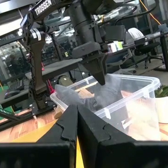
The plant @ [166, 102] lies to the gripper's right.
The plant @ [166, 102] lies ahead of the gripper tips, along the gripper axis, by 238 millimeters.
